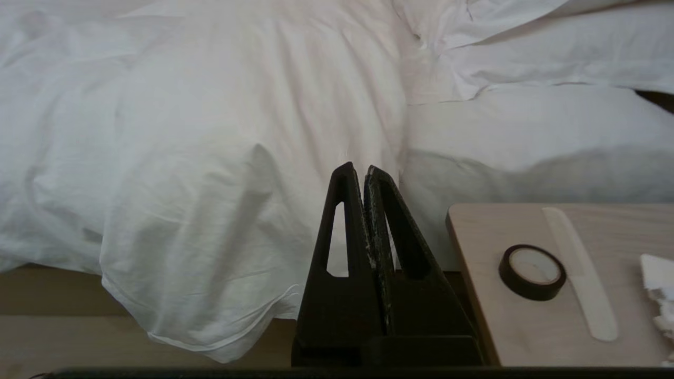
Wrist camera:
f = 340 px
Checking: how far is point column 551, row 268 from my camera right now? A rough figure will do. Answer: 33 cm.
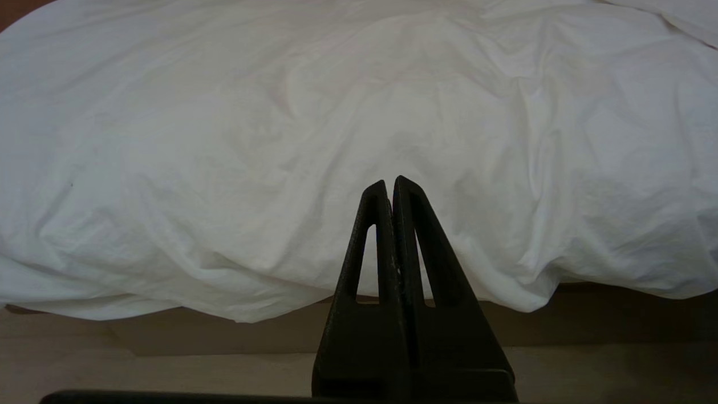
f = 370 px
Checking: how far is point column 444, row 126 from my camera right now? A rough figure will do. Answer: 42 cm.
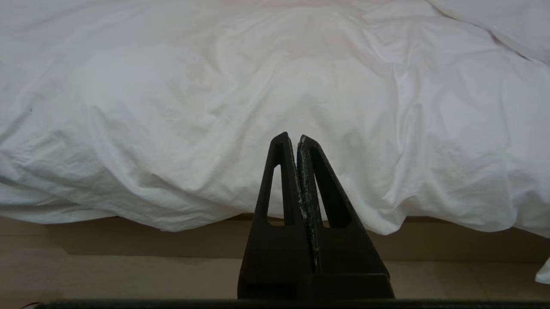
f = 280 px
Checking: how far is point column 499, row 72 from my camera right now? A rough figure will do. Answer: 44 cm.
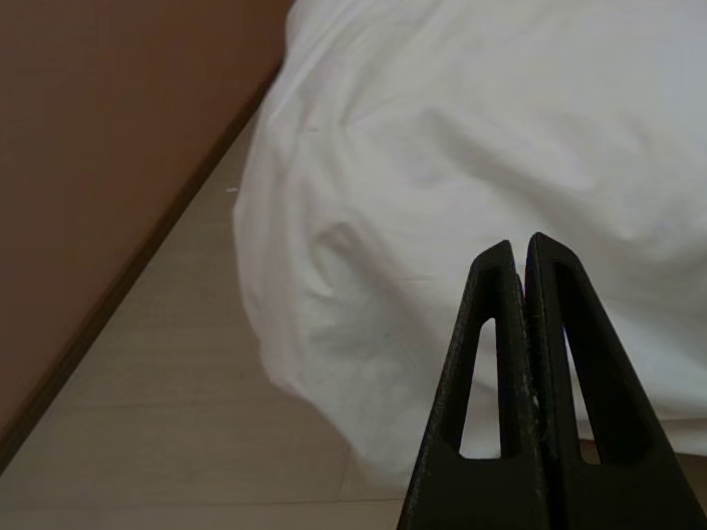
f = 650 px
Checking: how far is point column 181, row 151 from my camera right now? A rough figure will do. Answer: 181 cm.
